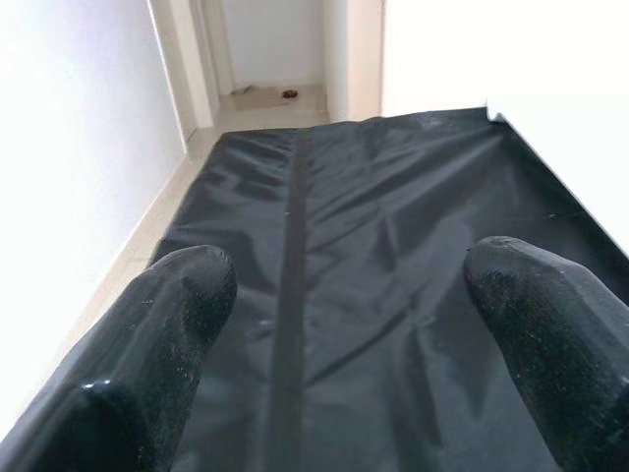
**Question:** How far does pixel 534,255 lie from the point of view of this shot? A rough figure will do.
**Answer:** approx. 8 cm

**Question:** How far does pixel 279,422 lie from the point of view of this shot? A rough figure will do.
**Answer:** approx. 20 cm

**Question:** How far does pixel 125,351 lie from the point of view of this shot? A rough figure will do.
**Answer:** approx. 6 cm

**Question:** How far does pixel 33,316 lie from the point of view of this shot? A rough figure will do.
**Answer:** approx. 89 cm

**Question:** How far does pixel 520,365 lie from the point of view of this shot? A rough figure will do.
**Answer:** approx. 8 cm

